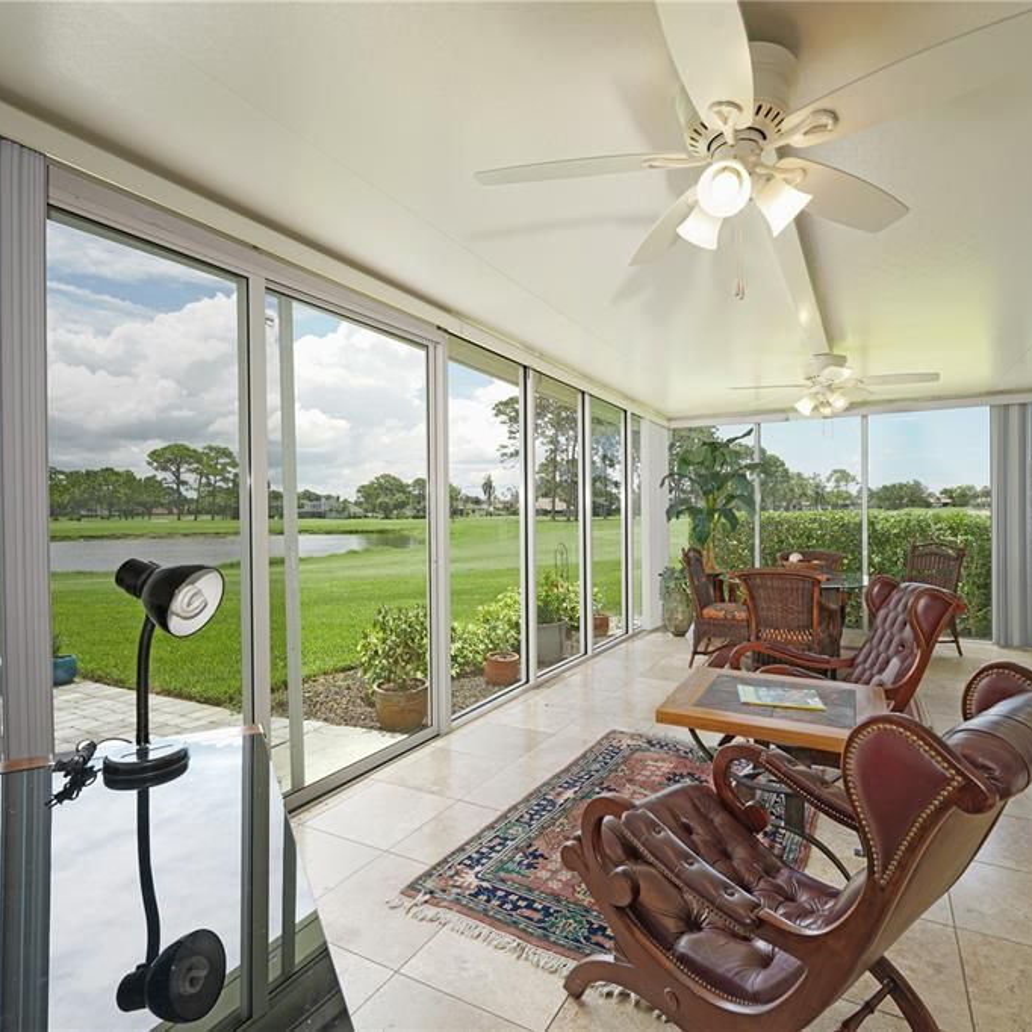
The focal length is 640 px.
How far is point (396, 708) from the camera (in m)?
3.715
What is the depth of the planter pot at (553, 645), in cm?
545.3
